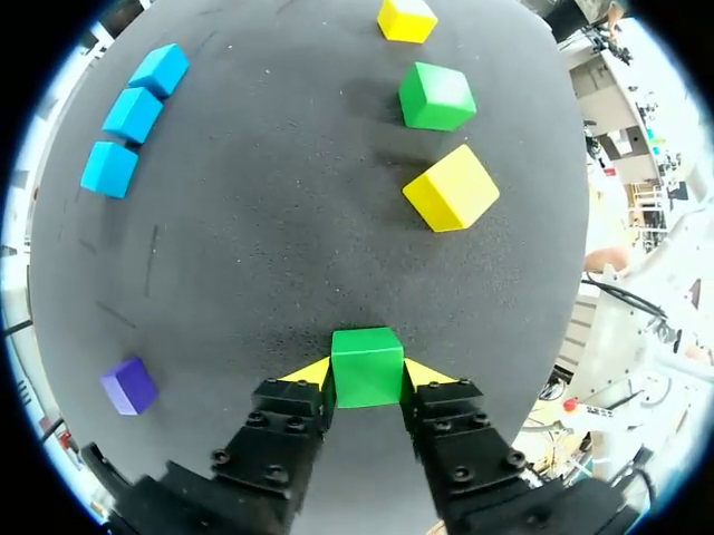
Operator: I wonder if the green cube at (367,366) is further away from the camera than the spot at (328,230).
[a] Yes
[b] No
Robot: [b]
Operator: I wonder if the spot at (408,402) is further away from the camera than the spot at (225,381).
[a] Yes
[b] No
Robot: [b]
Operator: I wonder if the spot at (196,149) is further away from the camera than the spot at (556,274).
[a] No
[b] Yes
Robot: [a]
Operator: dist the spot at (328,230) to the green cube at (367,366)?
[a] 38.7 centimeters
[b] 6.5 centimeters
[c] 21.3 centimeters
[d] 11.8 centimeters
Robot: [b]
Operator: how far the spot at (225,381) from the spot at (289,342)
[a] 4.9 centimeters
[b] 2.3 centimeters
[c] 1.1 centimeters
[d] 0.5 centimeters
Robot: [a]
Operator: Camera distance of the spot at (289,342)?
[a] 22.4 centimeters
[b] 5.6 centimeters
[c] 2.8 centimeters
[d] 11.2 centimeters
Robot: [d]
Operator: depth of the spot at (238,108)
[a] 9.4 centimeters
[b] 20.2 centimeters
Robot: [a]
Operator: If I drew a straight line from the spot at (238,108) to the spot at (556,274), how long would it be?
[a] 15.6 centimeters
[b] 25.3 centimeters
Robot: [b]
